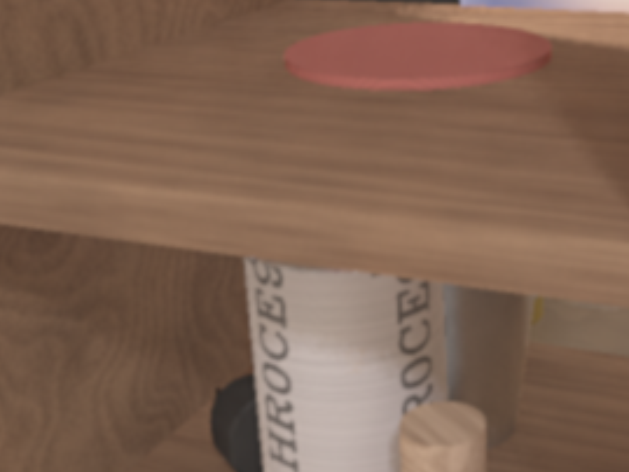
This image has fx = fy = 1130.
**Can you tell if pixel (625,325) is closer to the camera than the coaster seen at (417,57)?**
no

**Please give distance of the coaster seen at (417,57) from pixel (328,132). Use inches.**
3.2

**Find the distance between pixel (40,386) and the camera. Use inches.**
16.8

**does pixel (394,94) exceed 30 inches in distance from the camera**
no

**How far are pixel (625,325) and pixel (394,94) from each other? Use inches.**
11.3

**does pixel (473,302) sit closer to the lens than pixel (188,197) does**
no

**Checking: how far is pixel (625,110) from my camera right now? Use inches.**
12.9

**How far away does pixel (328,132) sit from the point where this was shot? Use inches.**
12.8

